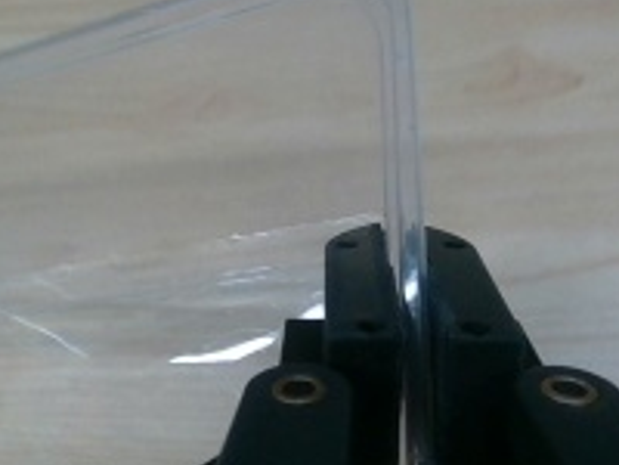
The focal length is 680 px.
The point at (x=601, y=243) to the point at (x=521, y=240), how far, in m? 0.022
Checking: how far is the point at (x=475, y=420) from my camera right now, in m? 0.076
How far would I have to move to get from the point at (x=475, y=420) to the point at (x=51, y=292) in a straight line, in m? 0.168
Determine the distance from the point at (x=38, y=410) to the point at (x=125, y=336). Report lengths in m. 0.031
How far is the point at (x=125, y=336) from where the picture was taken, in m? 0.197
